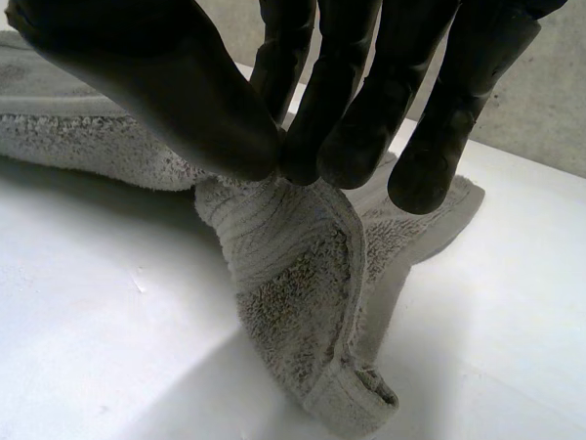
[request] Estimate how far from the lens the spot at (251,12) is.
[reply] Roughly 80.5 cm from the viewpoint.
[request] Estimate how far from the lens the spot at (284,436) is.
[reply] Roughly 13.8 cm from the viewpoint.
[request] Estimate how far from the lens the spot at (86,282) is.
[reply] Roughly 18.2 cm from the viewpoint.
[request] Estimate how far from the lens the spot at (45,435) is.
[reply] Roughly 12.3 cm from the viewpoint.
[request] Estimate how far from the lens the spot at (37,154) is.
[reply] Roughly 24.3 cm from the viewpoint.
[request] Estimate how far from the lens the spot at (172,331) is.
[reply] Roughly 16.7 cm from the viewpoint.
